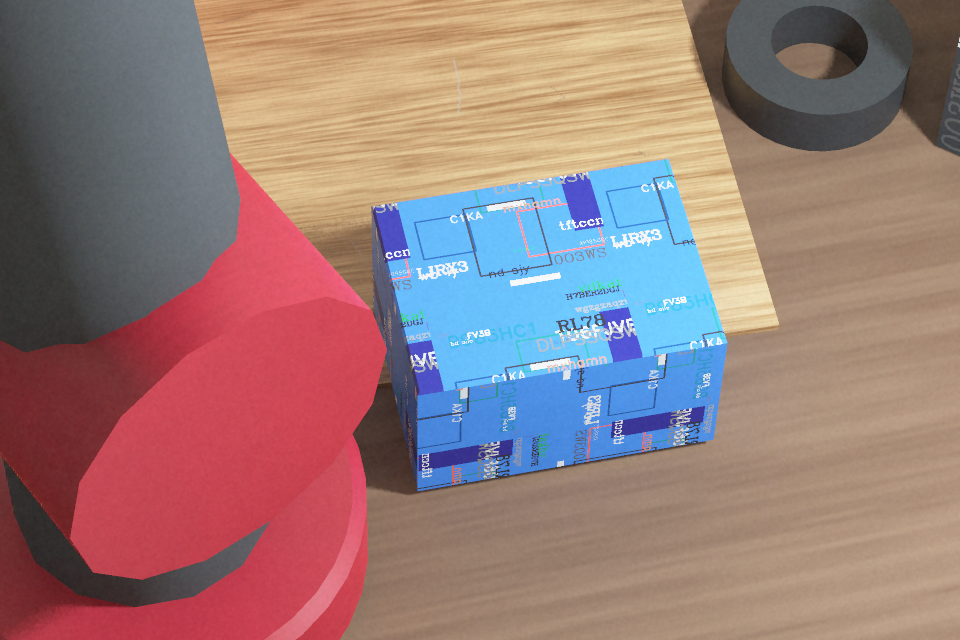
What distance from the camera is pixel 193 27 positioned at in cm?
69.6

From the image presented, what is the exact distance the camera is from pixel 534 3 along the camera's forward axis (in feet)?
3.37

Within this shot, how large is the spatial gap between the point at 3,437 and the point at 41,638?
9.8 cm

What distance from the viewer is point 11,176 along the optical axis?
0.68 meters

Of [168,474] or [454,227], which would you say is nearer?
[168,474]

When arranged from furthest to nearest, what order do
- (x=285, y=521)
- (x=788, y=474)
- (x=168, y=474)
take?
1. (x=788, y=474)
2. (x=285, y=521)
3. (x=168, y=474)

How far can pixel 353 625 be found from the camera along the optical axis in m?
0.89

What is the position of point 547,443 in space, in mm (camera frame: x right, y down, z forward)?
(20, 37, 906)

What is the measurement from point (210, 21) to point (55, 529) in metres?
0.25

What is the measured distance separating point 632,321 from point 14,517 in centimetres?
18.7

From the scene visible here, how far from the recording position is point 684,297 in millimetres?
891

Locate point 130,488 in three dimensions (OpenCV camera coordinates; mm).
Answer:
(-87, 42, 755)

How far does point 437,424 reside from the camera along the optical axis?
0.89 m

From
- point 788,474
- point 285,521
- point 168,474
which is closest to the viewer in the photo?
point 168,474

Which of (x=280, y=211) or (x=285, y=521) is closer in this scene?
(x=280, y=211)

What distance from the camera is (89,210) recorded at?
694mm

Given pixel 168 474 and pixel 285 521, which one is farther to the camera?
pixel 285 521

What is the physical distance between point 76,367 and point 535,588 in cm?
20.8

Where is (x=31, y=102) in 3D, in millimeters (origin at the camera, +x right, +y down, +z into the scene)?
(-97, -47, 656)

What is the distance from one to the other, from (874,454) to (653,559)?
79mm

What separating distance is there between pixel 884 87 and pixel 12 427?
0.35 meters

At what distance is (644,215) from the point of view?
2.981 feet

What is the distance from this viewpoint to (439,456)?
0.90 meters
